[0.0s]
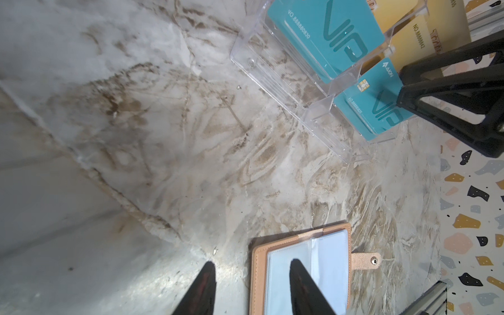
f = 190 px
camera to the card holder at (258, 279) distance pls approx. 15.7 centimetres
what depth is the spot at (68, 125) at approx. 10.1 centimetres
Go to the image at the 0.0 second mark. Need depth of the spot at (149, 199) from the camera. approx. 12.1 centimetres
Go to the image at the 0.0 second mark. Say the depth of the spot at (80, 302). approx. 10.0 centimetres
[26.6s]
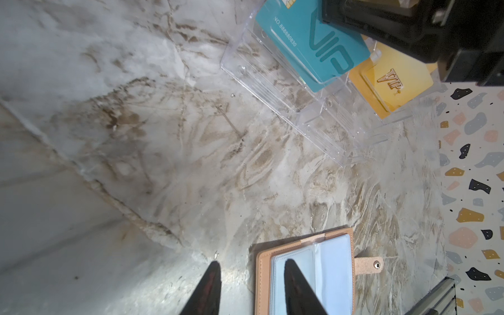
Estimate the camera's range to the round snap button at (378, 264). approx. 26.4 centimetres
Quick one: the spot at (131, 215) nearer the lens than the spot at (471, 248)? yes
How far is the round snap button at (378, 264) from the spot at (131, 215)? approx. 31.4 centimetres
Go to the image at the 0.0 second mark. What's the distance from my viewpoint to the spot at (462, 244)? approx. 54.0 centimetres
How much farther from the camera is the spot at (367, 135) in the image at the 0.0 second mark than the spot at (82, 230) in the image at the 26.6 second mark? 12.7 centimetres
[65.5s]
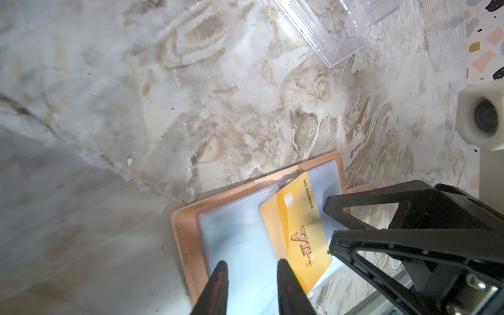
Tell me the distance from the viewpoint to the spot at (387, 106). approx. 24.7 centimetres
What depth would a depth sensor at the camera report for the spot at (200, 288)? approx. 11.3 centimetres
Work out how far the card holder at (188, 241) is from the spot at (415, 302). approx. 14.2 centimetres
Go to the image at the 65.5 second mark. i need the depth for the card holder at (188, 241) approx. 11.1 centimetres
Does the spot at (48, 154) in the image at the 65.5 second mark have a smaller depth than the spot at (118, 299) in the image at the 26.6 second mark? yes
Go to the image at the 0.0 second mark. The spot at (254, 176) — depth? approx. 16.8 centimetres
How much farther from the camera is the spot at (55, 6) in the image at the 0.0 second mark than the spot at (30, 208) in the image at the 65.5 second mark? 2.2 centimetres
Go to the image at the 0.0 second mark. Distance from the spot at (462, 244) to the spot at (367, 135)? approx. 62.0 centimetres
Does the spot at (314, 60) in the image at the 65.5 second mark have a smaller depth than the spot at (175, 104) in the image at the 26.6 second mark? no
